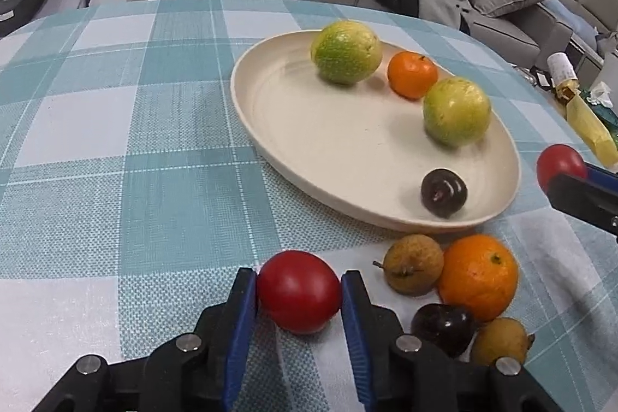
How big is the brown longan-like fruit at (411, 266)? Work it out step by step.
Real size ≈ 2.7 cm
Endpoints: (400, 294), (425, 235)
Size in the image = √((425 - 400)² + (294 - 235)²) = 64 px
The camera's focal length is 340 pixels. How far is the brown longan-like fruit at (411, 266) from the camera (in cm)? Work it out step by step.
Distance from the camera = focal length × real size / size in the image = 340 × 2.7 / 64 = 14.3 cm
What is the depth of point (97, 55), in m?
0.231
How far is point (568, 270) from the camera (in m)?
0.171
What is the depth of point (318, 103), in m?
0.222
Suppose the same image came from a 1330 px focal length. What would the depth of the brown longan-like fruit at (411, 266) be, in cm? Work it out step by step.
Distance from the camera = focal length × real size / size in the image = 1330 × 2.7 / 64 = 56.1 cm
